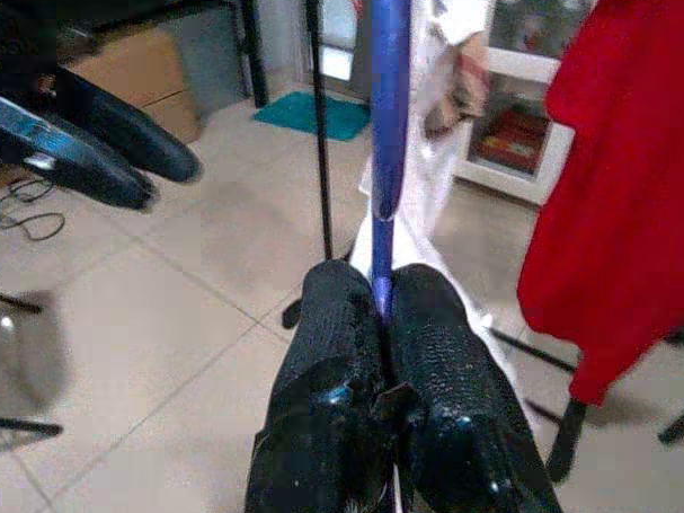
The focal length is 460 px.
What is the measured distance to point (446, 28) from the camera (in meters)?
0.588

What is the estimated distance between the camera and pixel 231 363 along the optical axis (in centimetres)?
104.5

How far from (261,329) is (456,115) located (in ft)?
2.284

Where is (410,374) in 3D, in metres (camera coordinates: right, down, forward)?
(0.010, 0.017, 0.063)

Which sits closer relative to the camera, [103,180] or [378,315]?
[378,315]

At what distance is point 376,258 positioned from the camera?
0.282 feet

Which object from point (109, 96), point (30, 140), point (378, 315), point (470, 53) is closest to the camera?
point (378, 315)

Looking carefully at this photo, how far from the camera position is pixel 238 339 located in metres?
1.090

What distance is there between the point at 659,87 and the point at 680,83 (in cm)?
2.3

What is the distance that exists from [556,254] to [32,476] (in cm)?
109.0

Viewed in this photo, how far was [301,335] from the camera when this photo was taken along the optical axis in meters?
0.073

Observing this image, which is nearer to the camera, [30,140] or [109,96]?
[30,140]

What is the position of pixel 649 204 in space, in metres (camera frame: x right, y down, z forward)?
(0.416, -0.070, 0.605)

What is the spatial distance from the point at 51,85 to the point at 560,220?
76.4 centimetres

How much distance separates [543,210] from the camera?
0.822m

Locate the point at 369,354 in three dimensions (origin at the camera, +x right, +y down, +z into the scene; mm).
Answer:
(4, 15, 68)

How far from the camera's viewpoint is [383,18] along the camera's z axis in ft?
0.212

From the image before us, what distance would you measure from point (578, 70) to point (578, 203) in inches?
8.05

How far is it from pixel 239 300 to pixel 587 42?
0.919m

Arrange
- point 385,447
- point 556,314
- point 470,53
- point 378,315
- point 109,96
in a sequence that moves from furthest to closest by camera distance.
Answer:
point 556,314
point 470,53
point 109,96
point 378,315
point 385,447

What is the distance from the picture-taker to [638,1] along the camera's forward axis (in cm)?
59.0

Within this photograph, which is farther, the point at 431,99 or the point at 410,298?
the point at 431,99

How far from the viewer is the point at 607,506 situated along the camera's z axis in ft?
2.674
